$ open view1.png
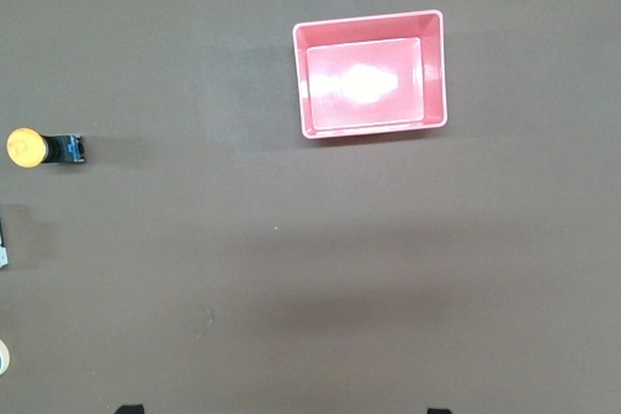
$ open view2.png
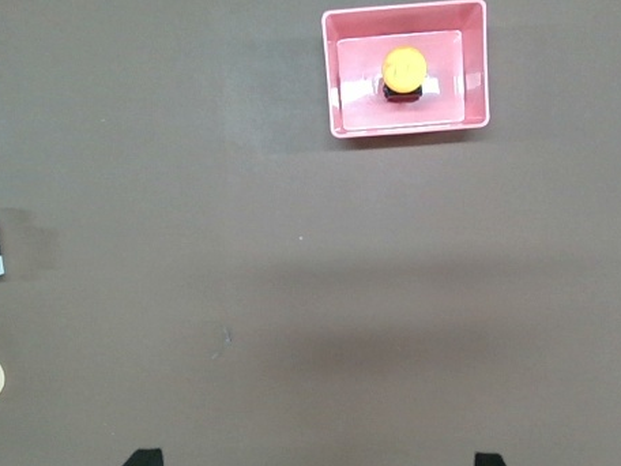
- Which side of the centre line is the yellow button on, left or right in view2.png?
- Right.
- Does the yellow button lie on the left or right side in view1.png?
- Left.
